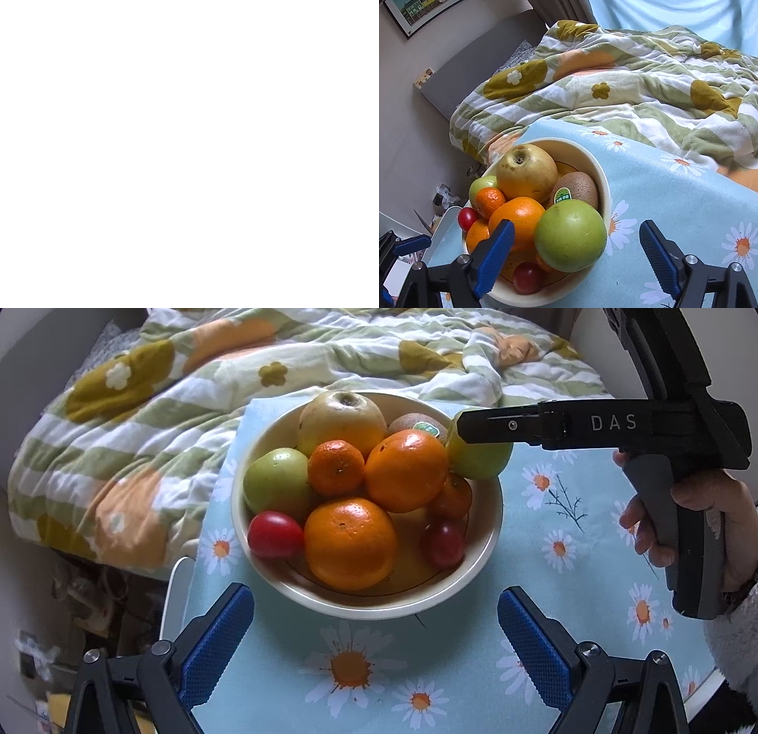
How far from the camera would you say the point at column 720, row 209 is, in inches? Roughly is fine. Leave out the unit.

5

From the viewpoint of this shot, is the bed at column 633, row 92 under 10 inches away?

nope

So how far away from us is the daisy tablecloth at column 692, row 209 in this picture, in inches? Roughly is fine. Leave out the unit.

6

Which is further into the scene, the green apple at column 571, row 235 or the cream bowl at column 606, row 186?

cream bowl

